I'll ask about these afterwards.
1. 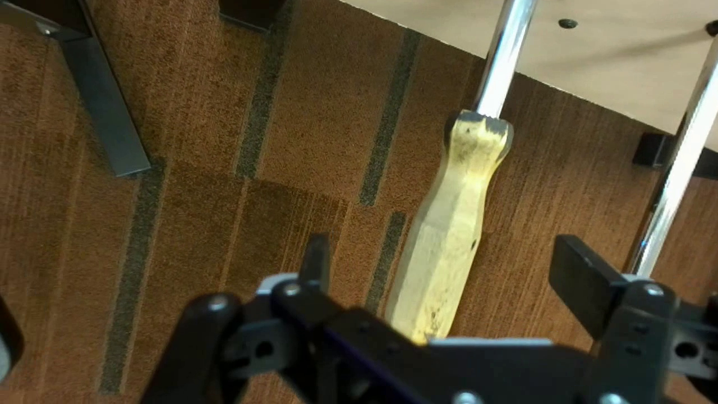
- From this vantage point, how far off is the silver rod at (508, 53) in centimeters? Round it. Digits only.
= 21
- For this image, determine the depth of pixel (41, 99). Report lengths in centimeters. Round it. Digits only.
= 84
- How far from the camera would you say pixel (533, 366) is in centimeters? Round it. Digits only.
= 9
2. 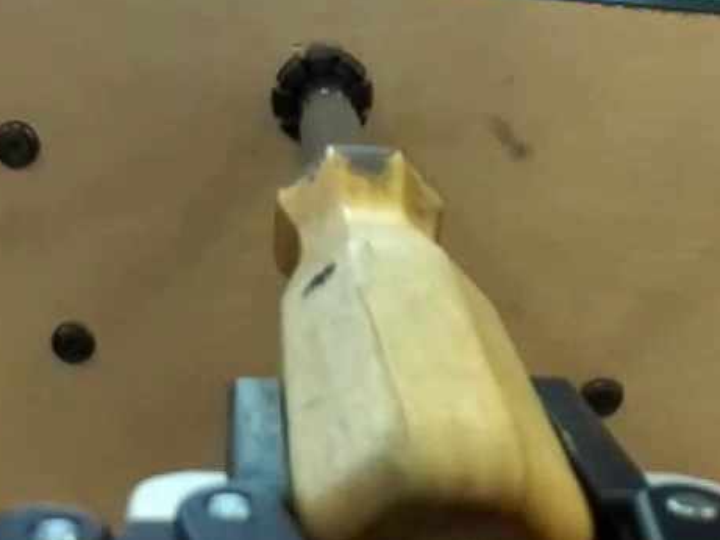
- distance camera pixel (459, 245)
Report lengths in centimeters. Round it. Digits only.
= 36
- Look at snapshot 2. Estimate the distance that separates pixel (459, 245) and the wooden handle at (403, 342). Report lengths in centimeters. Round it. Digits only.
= 21
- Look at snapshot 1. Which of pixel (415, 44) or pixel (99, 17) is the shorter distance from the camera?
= pixel (99, 17)
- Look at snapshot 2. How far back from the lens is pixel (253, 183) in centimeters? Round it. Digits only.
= 34
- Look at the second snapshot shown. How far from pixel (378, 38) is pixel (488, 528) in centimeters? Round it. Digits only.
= 22
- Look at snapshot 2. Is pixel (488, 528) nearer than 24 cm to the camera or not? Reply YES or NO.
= YES
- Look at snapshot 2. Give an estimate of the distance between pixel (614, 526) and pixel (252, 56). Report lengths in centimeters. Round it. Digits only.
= 22
